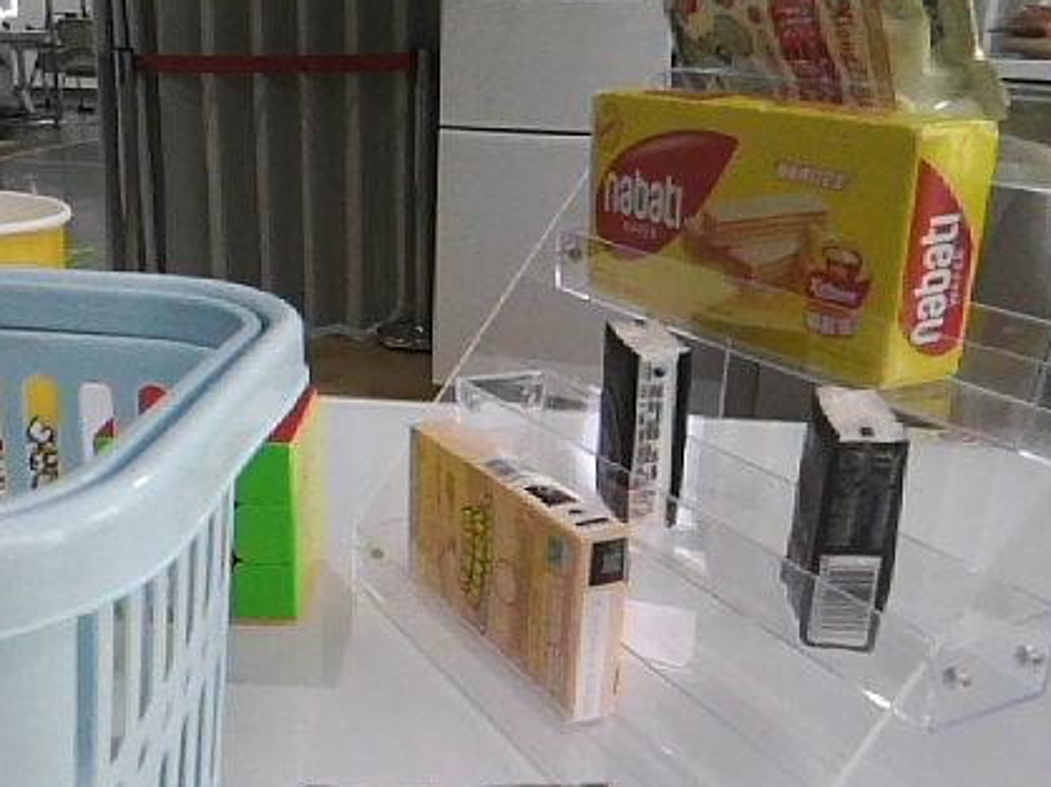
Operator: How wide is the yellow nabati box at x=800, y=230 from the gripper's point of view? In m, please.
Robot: 0.091 m
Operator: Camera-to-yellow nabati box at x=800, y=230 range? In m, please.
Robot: 0.461 m
